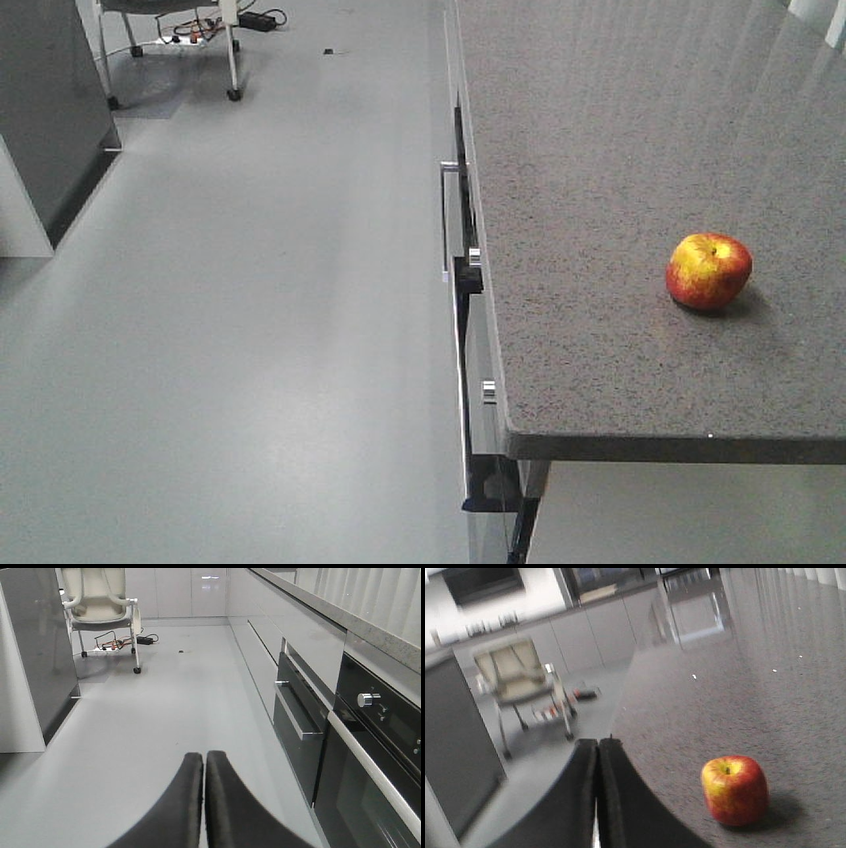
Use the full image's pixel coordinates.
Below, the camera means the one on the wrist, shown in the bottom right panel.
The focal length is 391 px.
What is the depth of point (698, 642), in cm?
118.4
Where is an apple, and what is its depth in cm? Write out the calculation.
Location: (734, 789)
Opposite edges: (704, 797), (767, 785)
Apparent span = √((767 − 704)² + (797 − 785)²) = 64 px
Physical span ≈ 6.4 cm
Distance = focal length × physical span ÷ apparent span = 391 × 6.4 ÷ 64 = 39.1 cm
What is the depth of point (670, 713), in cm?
75.7
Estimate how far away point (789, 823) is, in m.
0.404
